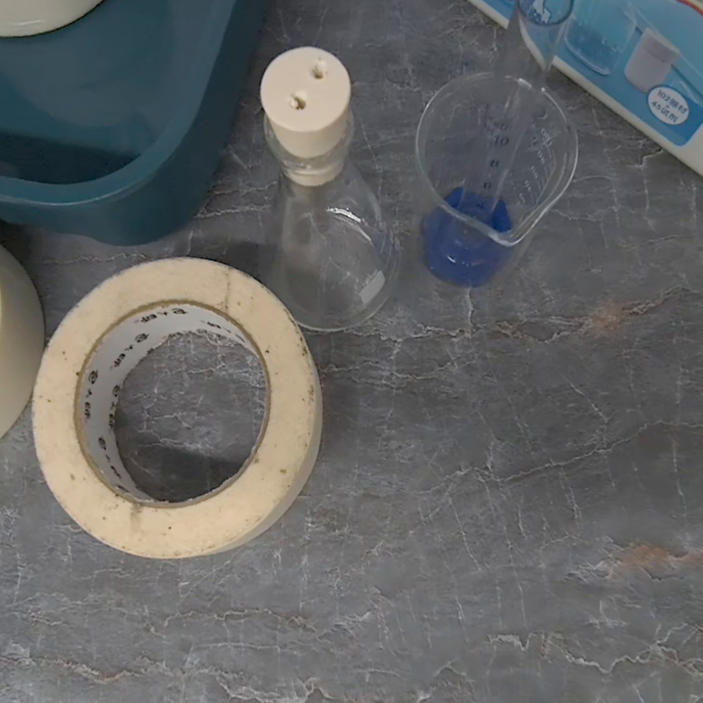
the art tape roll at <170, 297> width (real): 11.9 centimetres.
